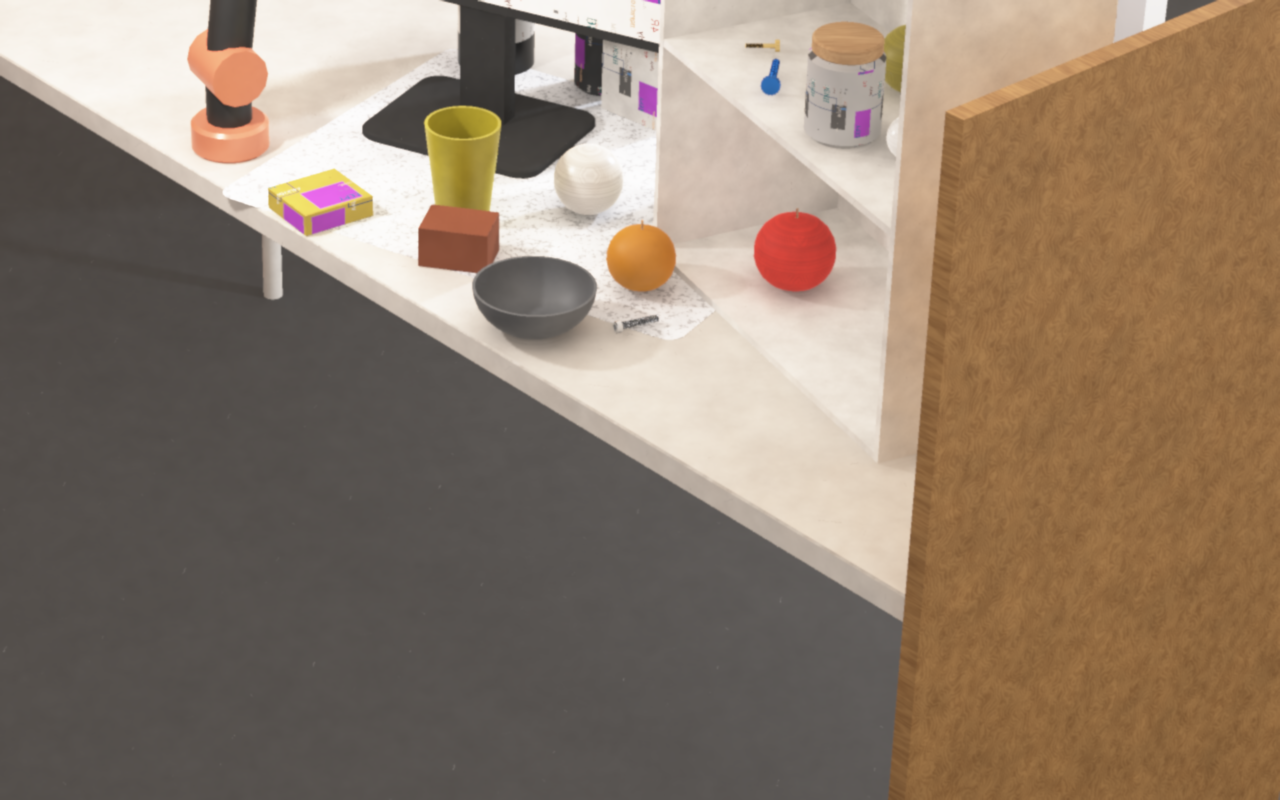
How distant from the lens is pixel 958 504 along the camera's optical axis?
289.1 centimetres

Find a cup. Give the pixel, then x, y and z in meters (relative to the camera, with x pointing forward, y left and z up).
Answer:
(463, 155), at (3.445, 0.181, 0.250)

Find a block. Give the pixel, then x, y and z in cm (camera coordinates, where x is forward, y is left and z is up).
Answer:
(458, 238), at (340.3, 18.3, 16.3)

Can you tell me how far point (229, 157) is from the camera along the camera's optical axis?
141.98 inches

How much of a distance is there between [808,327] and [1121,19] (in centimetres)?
183.4

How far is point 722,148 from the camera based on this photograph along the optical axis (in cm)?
343.9

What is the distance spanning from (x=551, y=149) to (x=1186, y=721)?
3.025 ft

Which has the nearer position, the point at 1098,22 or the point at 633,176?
the point at 1098,22

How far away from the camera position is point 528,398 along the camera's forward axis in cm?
484.9

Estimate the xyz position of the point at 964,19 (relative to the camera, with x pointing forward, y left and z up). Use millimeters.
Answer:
(2924, -282, 330)

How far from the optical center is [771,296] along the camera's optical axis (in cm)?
338.0

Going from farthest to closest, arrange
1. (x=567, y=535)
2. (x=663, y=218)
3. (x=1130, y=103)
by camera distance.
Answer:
1. (x=567, y=535)
2. (x=663, y=218)
3. (x=1130, y=103)

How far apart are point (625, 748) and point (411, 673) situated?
30.9 cm

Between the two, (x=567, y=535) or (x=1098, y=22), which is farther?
(x=567, y=535)

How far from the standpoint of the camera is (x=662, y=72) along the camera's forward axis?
335.8 cm

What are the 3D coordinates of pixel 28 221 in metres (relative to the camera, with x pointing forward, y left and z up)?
(5.266, 0.956, 0.279)

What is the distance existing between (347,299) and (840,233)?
1.711 m

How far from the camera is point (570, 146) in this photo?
3.661 metres

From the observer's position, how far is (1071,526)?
3030 millimetres
